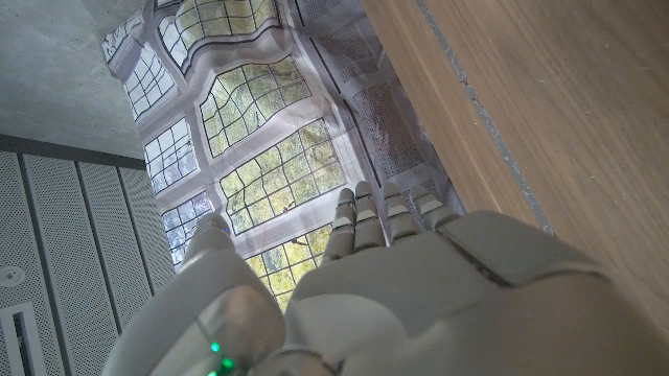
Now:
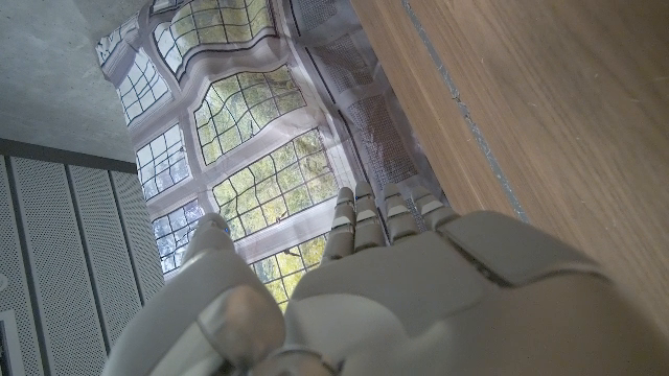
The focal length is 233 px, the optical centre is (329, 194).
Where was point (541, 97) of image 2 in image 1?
[551, 73]
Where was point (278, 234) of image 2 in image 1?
[285, 224]
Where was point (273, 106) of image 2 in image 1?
[278, 97]
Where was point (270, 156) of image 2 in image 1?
[276, 147]
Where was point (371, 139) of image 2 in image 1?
[377, 128]
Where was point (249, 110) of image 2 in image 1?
[254, 101]
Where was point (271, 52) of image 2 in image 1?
[275, 43]
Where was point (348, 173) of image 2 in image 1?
[354, 163]
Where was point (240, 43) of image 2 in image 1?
[245, 35]
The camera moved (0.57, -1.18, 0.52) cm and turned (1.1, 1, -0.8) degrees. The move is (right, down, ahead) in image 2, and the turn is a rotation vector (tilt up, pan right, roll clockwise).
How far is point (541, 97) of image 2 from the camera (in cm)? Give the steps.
Same point in image 1: (551, 73)
Lens distortion: small, but non-square pixels can throw off triangulation
Depth ≈ 18.3 cm
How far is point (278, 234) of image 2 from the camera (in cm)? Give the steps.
Same point in image 1: (285, 224)
Lens distortion: small
With the camera's turn undone = (285, 224) rotated by (-1.1, -1, 0.8) degrees = (280, 228)
Disparity in y = 228 - 234 = -6 px, too small to triangulate
Depth ≈ 57.8 cm
